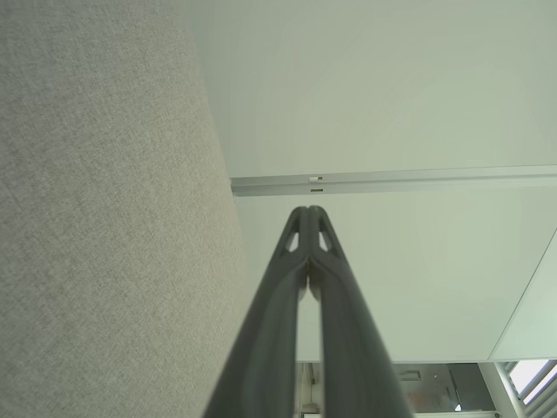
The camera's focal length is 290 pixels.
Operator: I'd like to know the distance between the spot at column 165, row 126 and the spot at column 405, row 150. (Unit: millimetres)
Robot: 548 millimetres
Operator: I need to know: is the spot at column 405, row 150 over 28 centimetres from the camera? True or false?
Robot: True
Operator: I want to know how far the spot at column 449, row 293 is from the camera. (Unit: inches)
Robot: 34.7 inches
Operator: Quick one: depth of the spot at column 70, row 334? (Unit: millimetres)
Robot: 160 millimetres
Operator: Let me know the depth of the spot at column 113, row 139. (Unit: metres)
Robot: 0.194 metres
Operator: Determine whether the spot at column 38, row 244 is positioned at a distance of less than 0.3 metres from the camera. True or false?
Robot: True
